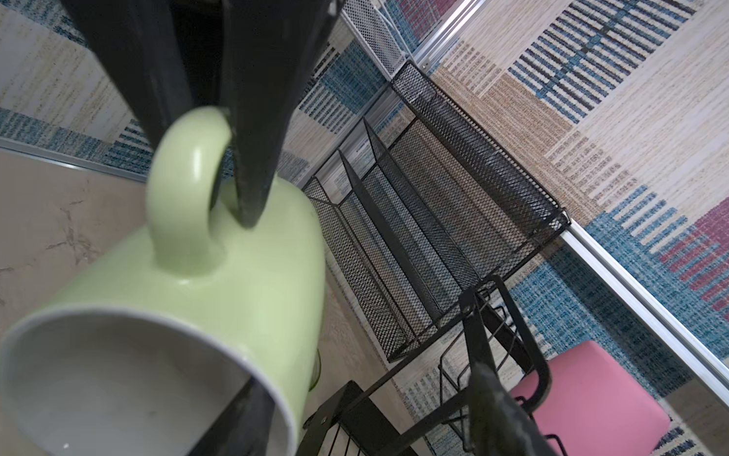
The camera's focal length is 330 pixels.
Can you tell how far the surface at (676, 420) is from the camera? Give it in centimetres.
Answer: 44.5 cm
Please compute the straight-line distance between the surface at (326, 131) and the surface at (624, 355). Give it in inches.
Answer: 24.3 in
